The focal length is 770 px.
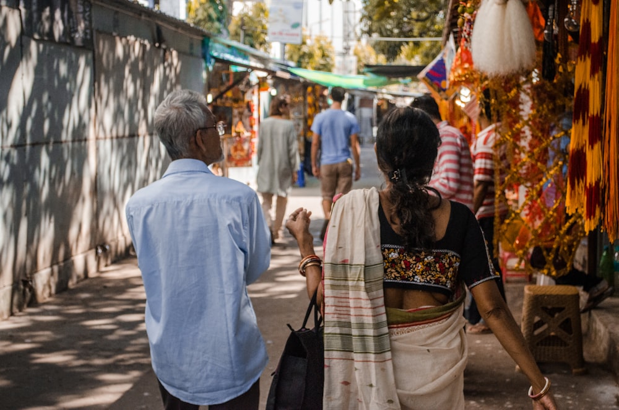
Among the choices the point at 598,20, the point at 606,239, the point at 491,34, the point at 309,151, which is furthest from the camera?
the point at 309,151

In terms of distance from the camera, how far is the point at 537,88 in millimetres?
5656

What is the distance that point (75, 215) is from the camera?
786 centimetres

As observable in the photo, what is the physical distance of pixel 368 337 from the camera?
2.36 meters

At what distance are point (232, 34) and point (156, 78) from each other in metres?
16.0

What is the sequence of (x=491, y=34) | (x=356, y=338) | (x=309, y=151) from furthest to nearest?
(x=309, y=151)
(x=491, y=34)
(x=356, y=338)

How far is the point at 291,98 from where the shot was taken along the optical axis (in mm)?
21219

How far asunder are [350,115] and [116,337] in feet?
18.0

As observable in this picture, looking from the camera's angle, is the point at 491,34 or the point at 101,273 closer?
the point at 491,34

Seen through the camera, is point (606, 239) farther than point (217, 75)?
No

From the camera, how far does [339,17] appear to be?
52.7 meters

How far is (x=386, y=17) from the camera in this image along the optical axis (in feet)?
27.1

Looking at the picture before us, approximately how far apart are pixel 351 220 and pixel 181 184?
598 mm

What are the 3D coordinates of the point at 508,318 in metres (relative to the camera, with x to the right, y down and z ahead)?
(0.65, 0.37, 2.50)

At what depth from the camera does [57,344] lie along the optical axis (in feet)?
18.8

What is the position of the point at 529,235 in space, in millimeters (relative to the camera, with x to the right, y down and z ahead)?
(1856, 253, 6484)

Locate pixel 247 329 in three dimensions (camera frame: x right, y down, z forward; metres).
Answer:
(-0.21, 0.42, 2.59)

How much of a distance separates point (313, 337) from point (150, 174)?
27.4ft

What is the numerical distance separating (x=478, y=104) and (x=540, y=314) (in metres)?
1.99

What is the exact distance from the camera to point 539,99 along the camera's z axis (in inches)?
223

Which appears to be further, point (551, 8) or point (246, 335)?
point (551, 8)

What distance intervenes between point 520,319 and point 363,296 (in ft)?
14.9

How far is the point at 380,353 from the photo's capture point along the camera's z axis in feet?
7.75
